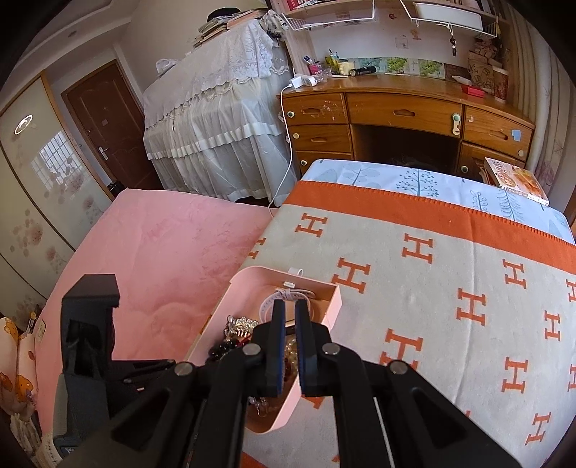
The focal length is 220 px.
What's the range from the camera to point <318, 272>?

Looks like 30.1 centimeters.

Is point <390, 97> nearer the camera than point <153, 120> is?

yes

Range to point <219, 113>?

Estimated at 100.7 centimeters.

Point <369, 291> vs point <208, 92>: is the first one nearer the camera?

yes

